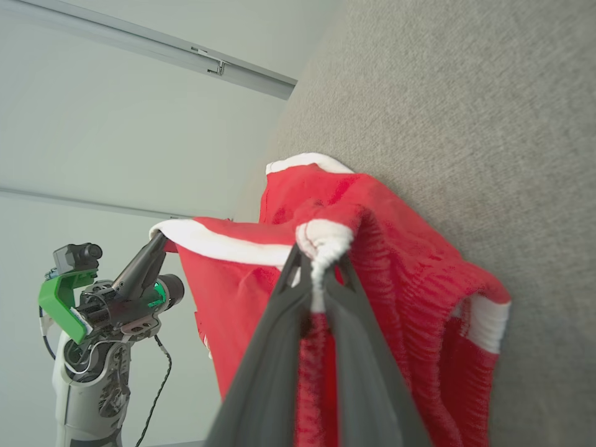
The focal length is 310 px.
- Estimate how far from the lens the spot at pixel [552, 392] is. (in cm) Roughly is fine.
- Maybe 9 cm.
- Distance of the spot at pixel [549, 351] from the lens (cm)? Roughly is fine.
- 9 cm, roughly.
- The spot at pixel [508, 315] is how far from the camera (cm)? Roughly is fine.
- The camera is 10 cm from the spot at pixel [508, 315].
